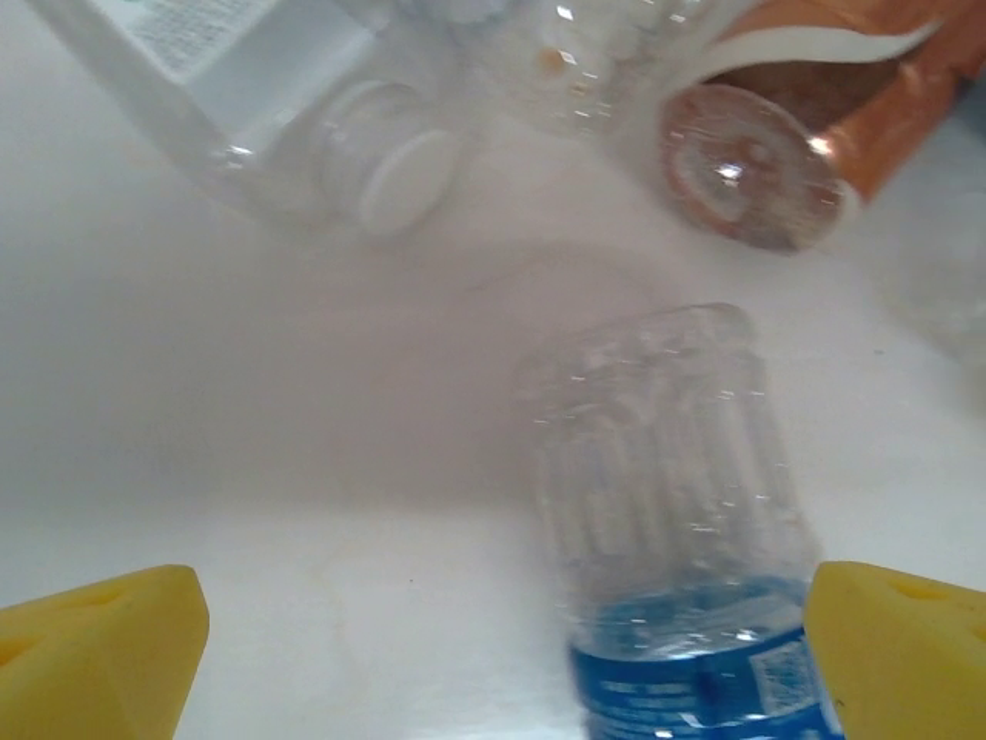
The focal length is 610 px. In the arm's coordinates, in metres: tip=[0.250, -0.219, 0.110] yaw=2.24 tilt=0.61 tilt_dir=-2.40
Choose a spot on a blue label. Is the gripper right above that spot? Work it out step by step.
Blue label: pixel (758, 692)
Going straight down, the gripper lands at: (520, 531)
Offset right in the image ≈ 0.049 m
Offset up in the image ≈ -0.026 m
Image right, in the arm's axes = (cos(yaw), sin(yaw)) = (cos(2.24), sin(2.24)) = (-0.620, 0.784)
Image up, in the arm's axes = (-sin(yaw), cos(yaw)) = (-0.784, -0.620)
Move = offset right * image right + offset up * image up = 0.049 * (-0.620, 0.784) + (-0.026) * (-0.784, -0.620) = (-0.010, 0.055) m
Goal = tip + move = (0.250, -0.219) + (-0.010, 0.055) = (0.240, -0.164) m
Distance to move = sqrt((-0.010)^2 + 0.055^2) = 0.056 m
Lined up (within 0.02 m)? 0.056 >= 0.02, so no
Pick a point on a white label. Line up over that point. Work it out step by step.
White label: pixel (182, 34)
Going straight down, the gripper lands at: (520, 531)
Offset right in the image ≈ -0.089 m
Offset up in the image ≈ 0.138 m
Image right, in the arm's axes = (cos(yaw), sin(yaw)) = (cos(2.24), sin(2.24)) = (-0.620, 0.784)
Image up, in the arm's axes = (-sin(yaw), cos(yaw)) = (-0.784, -0.620)
Move = offset right * image right + offset up * image up = -0.089 * (-0.620, 0.784) + 0.138 * (-0.784, -0.620) = (-0.053, -0.155) m
Goal = tip + move = (0.250, -0.219) + (-0.053, -0.155) = (0.197, -0.374) m
Distance to move = sqrt((-0.053)^2 + (-0.155)^2) = 0.164 m
Lined up before the move (within 0.02 m)? 0.164 >= 0.02, so no
